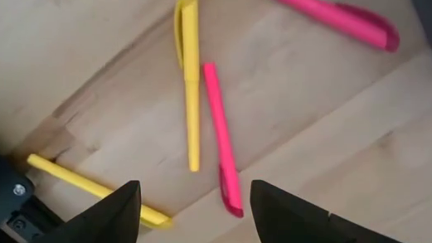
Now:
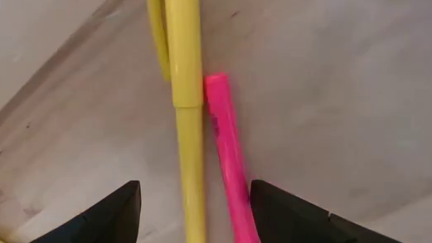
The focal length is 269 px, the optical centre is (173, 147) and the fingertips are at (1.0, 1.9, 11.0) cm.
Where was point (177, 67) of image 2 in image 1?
[187, 60]
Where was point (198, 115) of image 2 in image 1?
[197, 85]
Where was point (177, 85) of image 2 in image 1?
[187, 69]
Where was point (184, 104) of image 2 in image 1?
[191, 79]
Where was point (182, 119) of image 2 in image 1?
[189, 87]
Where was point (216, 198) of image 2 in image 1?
[206, 130]
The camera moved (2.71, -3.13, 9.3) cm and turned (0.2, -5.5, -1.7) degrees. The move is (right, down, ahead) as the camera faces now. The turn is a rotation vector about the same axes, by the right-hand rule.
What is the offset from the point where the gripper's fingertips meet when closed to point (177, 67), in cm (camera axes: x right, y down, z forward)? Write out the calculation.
Same point in image 1: (187, 60)
Lens distortion: small
Without the rotation = (187, 60) rotated by (-0.2, 5.5, 1.7) degrees = (216, 61)
Parallax in x = 216 - 177 = 39 px
Pixels from centre = 216 - 173 = 43 px
Depth = (focal length * move right - pixels from centre * move ahead) / parallax = (269 * 2.71 - 43 * 9.3) / 39 = (728.99 - 399.9) / 39 = 329.09 / 39 = 8.4 cm
Right of the camera = (x - centre x) * depth / focal length = (177 - 173) * 8.4 / 269 = 0.1 cm
Down from the camera = (y - centre y) * depth / focal length = (67 - 147) * 8.4 / 269 = -2.5 cm
From the fingertips = (right, down, depth) - fingertips = (0.1, -2.5, 8.4) - (1.0, 1.9, 11.0) = (-0.9, -4.4, -2.6) cm
Would closing now pinch that exact spot? no
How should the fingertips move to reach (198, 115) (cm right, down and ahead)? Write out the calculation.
Same point in image 1: (197, 85)
Lens distortion: small
Without the rotation = (197, 85) rotated by (-0.2, 5.5, 1.7) degrees = (225, 86)
Parallax in y = 86 - 115 = -29 px
Pixels from centre = 86 - 147 = -61 px
Depth = (focal length * move down - pixels from centre * move ahead) / parallax = (269 * (-3.13) - (-61) * 9.3) / (-29) = (-841.97 - (-567.3)) / (-29) = -274.67 / (-29) = 9.5 cm
Right of the camera = (x - centre x) * depth / focal length = (198 - 173) * 9.5 / 269 = 0.9 cm
Down from the camera = (y - centre y) * depth / focal length = (115 - 147) * 9.5 / 269 = -1.1 cm
From the fingertips = (right, down, depth) - fingertips = (0.9, -1.1, 9.5) - (1.0, 1.9, 11.0) = (-0.1, -3.0, -1.5) cm
Would closing now pinch that exact spot? no
